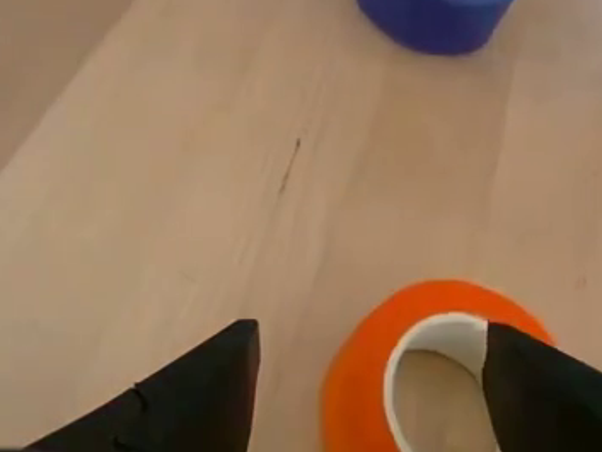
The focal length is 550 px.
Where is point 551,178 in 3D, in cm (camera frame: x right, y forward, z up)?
(9.0, 19.5, 1.7)

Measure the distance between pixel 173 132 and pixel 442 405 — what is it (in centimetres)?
11.4

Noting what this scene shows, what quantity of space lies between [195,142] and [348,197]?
51mm

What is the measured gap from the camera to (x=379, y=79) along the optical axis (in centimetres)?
20.2

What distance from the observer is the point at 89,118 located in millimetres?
172

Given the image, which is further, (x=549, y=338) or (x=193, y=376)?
(x=549, y=338)

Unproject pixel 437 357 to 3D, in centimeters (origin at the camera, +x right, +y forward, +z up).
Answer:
(3.9, 15.5, -3.8)

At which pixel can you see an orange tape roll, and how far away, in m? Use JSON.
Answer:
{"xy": [435, 411], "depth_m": 0.147}

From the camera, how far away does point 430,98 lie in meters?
0.203

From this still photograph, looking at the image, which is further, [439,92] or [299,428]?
[439,92]

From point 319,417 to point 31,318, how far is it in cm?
7.8

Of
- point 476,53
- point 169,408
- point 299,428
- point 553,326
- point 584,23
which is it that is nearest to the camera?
point 169,408

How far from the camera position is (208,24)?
199 millimetres

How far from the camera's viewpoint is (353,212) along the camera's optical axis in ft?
0.567

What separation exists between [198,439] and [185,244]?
9.3 cm

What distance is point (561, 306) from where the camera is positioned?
0.559ft

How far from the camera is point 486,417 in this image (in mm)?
149

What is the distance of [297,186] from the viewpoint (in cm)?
17.4
